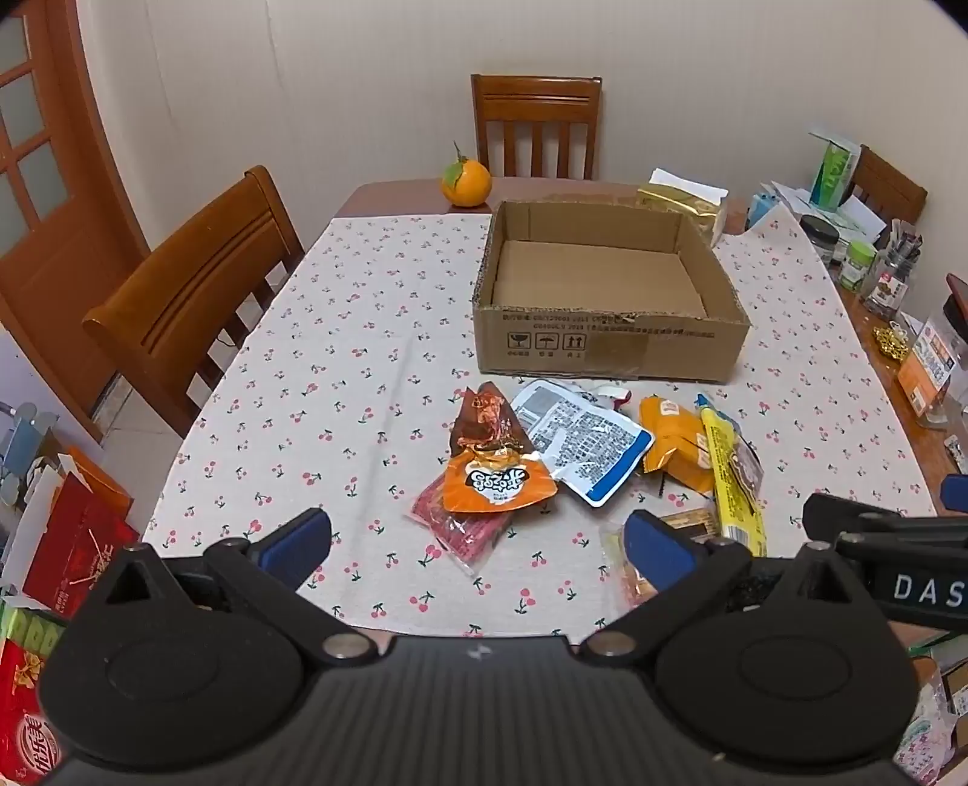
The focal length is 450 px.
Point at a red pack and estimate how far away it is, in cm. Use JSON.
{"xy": [460, 526], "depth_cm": 29.7}
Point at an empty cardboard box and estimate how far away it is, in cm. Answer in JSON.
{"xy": [611, 344], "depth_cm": 37.4}
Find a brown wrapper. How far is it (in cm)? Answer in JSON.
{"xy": [487, 417], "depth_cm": 34.8}
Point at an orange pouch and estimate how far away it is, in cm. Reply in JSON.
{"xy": [497, 480], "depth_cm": 30.9}
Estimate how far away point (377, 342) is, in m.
0.455
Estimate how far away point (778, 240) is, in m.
0.543
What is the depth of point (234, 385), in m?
0.425
